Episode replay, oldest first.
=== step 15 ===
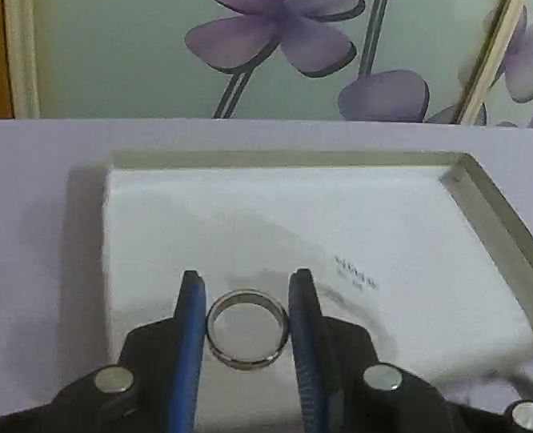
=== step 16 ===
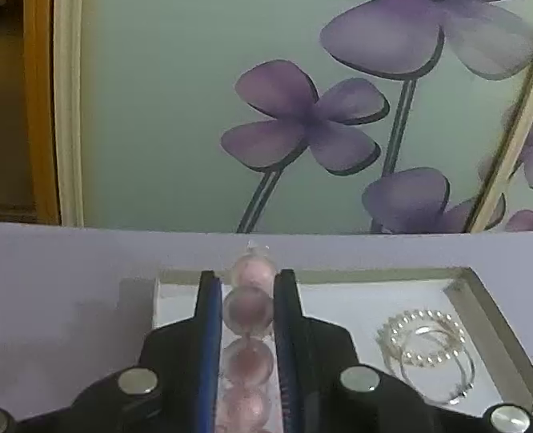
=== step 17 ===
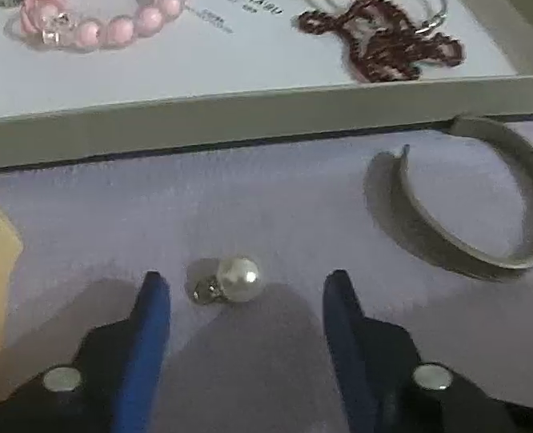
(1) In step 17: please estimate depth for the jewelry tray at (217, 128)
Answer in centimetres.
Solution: 15.3 cm
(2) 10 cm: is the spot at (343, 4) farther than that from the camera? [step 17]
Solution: yes
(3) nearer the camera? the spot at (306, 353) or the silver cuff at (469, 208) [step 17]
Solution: the spot at (306, 353)
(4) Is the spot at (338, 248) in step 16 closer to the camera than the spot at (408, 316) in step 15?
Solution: no
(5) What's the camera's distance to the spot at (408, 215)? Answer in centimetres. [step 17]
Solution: 15.6 cm
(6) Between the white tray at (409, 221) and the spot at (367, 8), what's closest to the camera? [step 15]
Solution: the white tray at (409, 221)
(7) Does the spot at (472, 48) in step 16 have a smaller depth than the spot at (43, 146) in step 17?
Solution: no
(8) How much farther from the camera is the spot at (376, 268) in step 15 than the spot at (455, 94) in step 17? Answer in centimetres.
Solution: 16.0 cm
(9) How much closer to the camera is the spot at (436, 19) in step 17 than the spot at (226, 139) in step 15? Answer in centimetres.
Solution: 18.2 cm
